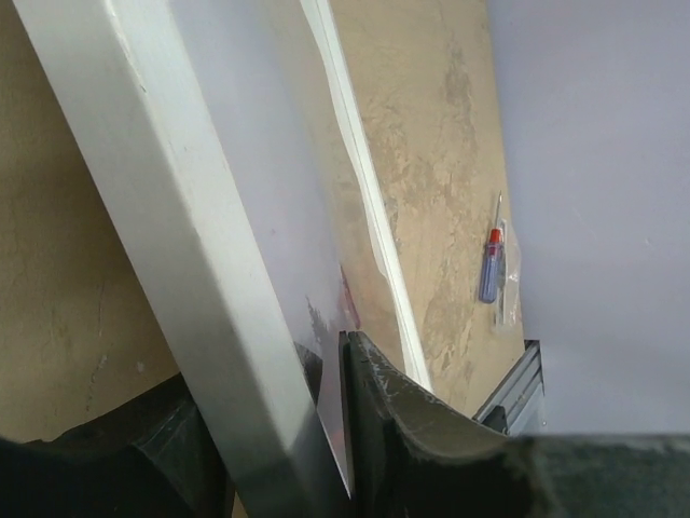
Query: Order the surface at [5, 78] and the surface at [512, 268] by distance to the camera: which is closest?
Result: the surface at [5, 78]
Query: Compare the depth of the surface at [565, 408] and the surface at [245, 353]. Which is farther?
Result: the surface at [565, 408]
Query: I'm trying to figure out if the surface at [197, 269] or the surface at [676, 135] is closer to the camera. Which?
Result: the surface at [197, 269]
